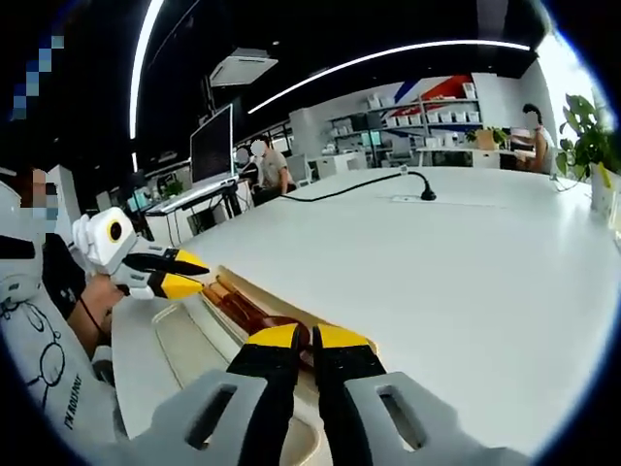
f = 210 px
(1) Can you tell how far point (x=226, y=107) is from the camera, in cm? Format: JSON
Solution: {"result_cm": 53.5}
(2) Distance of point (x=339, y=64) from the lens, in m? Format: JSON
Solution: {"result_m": 2.845}
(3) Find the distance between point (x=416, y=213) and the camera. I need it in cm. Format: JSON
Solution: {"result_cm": 34.8}
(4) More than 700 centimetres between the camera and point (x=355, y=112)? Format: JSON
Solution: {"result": false}
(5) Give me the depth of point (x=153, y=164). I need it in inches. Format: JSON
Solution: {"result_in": 160.7}
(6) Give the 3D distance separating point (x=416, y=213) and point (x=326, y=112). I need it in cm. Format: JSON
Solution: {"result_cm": 544.2}
